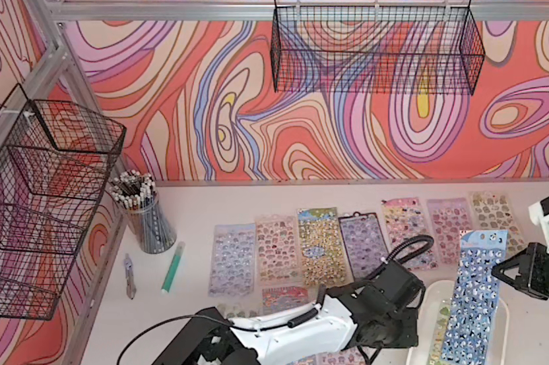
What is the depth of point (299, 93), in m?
1.076
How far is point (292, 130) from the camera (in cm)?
114.4
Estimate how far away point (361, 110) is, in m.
1.118
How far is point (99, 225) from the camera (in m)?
1.142
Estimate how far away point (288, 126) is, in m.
1.137
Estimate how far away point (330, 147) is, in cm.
119.1
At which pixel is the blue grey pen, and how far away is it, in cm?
(128, 264), 105.4 cm
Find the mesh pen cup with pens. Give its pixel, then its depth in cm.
(136, 194), 96.1 cm
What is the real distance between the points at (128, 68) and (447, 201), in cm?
77.8
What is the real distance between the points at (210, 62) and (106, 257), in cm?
51.6
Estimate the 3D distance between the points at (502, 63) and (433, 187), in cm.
32.2
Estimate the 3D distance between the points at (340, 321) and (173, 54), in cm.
70.4
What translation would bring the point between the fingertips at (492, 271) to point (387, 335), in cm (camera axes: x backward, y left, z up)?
-1.2, 16.1, -10.1
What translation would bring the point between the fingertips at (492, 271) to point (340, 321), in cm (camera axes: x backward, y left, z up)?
13.4, 23.5, -5.3
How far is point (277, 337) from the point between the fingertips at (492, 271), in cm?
37.6
